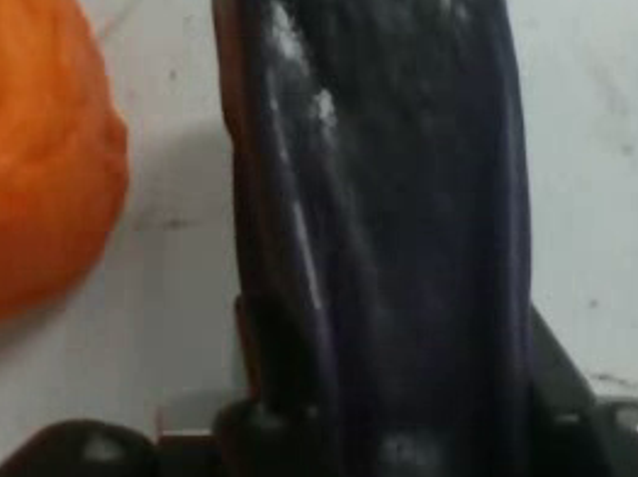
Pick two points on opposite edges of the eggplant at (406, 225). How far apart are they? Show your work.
Actual span ~ 3.2 cm
Opposite edges: (240, 241), (526, 215)
Span in pixels = sqrt((526 - 240)**2 + (241 - 215)**2) = 287 px
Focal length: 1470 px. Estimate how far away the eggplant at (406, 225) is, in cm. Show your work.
Depth = focal length * actual span / span in pixels = 1470 * 3.2 / 287 = 16.4 cm
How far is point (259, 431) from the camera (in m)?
0.131
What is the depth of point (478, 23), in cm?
16.8
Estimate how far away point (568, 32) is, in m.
0.272
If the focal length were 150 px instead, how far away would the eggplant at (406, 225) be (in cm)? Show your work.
Depth = focal length * actual span / span in pixels = 150 * 3.2 / 287 = 1.7 cm
